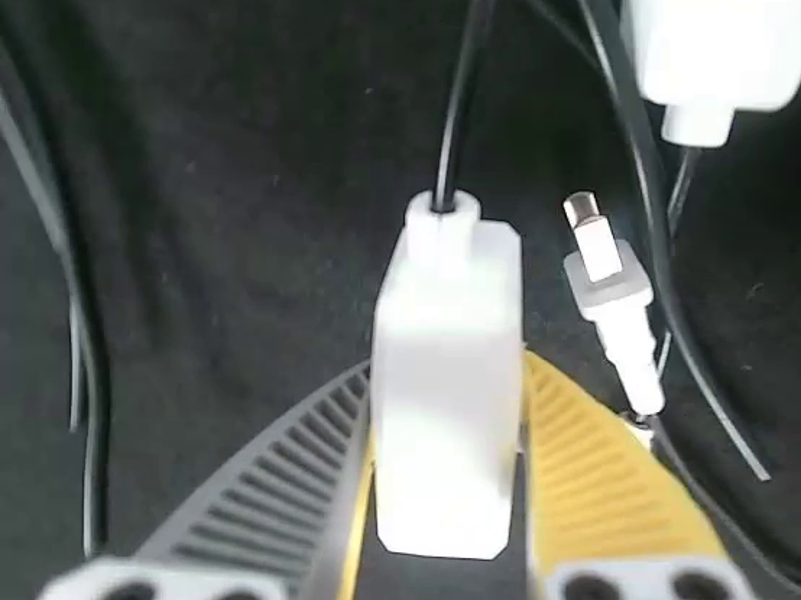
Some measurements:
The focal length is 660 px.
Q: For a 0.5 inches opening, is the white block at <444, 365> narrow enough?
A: no
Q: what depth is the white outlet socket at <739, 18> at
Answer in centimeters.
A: about 10.4 centimeters
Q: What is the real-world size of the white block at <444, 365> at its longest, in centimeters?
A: about 5.8 centimeters
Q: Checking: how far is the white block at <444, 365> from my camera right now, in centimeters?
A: about 10.0 centimeters
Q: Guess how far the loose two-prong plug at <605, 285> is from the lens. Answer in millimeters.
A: about 130 millimeters
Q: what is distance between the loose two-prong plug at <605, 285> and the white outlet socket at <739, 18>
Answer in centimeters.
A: about 5.2 centimeters
